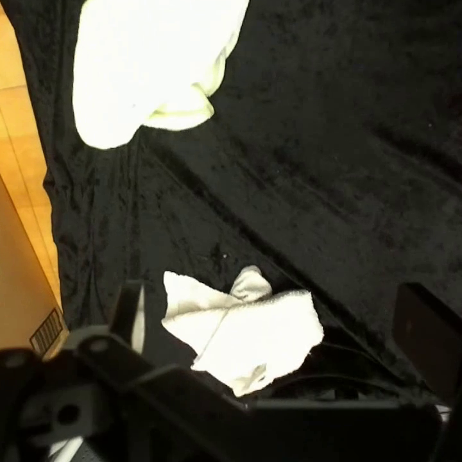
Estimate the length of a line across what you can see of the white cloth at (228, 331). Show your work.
Actual span ~ 18.0 cm
Edges: (174, 335), (321, 326)
Span in pixels = sqrt((321 - 174)**2 + (335 - 326)**2) = 147 px
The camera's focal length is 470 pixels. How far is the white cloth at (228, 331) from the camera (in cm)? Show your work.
Depth = focal length * actual span / span in pixels = 470 * 18.0 / 147 = 57.6 cm
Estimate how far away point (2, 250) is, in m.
0.58
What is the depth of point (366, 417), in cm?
9.3
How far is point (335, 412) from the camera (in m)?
0.09
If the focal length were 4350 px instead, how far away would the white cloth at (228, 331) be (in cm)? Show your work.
Depth = focal length * actual span / span in pixels = 4350 * 18.0 / 147 = 532.7 cm
